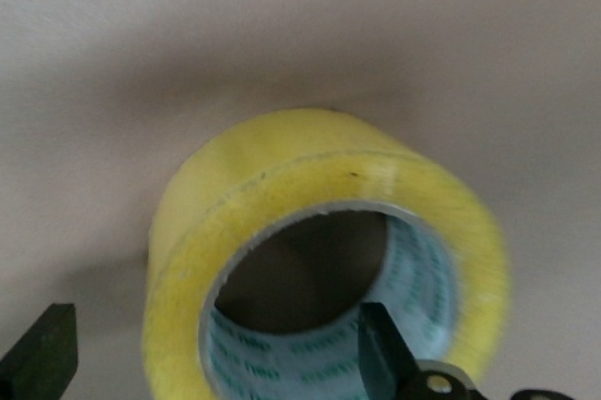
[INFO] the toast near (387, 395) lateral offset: no toast in this image
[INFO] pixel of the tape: (321, 176)
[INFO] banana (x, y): not in the image
